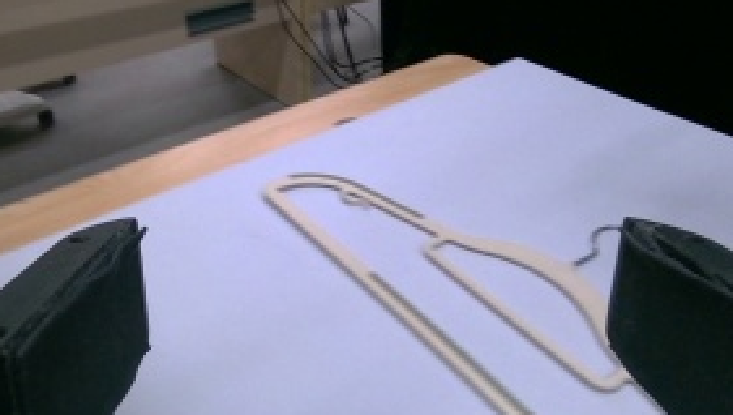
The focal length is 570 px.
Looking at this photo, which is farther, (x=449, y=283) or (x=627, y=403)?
(x=449, y=283)

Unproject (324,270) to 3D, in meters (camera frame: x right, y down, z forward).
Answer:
(-0.030, 0.044, 0.396)

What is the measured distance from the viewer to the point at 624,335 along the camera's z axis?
0.093 meters

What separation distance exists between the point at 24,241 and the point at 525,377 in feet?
1.256

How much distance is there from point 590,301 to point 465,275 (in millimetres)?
81

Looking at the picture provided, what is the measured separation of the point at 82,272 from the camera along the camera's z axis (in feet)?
0.245

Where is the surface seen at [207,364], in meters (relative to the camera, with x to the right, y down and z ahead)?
(-0.094, 0.092, 0.326)

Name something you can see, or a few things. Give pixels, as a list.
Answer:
- hanger (520, 257)

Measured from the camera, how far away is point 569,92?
2.109 ft

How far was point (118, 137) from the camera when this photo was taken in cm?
171.1

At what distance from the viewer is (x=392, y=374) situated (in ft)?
1.077

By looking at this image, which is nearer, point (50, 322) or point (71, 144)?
point (50, 322)

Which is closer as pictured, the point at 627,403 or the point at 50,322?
the point at 50,322

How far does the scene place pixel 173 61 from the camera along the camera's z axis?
220.8 centimetres

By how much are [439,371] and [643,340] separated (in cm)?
25.4

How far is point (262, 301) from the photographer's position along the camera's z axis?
37.0cm

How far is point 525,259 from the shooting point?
41.1 centimetres

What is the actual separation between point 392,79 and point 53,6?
0.984 metres
